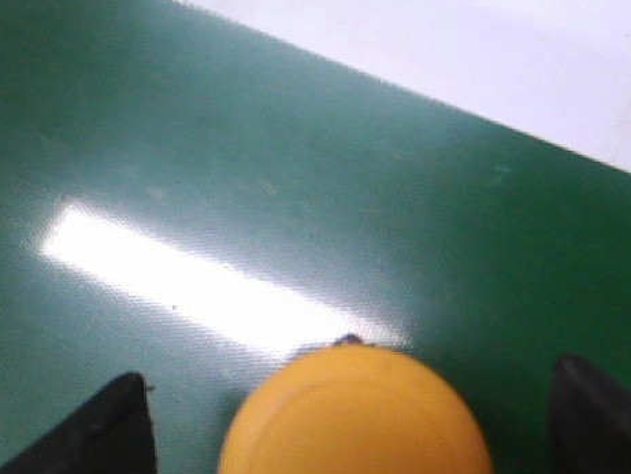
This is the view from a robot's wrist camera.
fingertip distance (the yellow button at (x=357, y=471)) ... 0.01 m
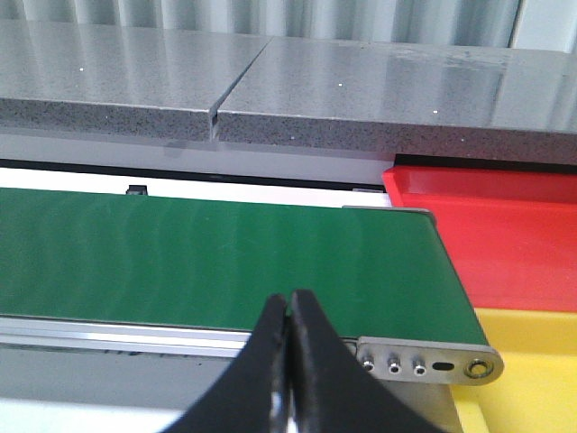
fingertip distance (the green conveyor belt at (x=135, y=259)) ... 0.22 m
